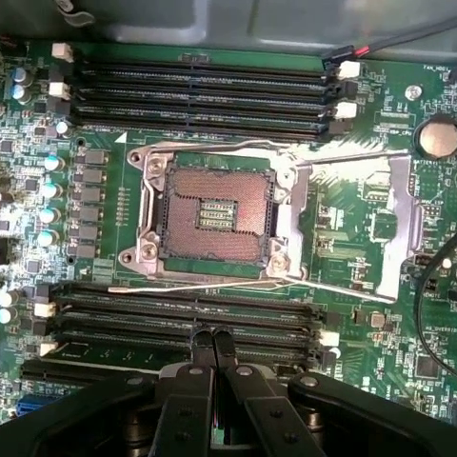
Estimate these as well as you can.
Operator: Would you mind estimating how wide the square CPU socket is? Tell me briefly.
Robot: Just about 5.8 cm.
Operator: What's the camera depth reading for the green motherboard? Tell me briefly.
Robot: Roughly 20.1 cm.
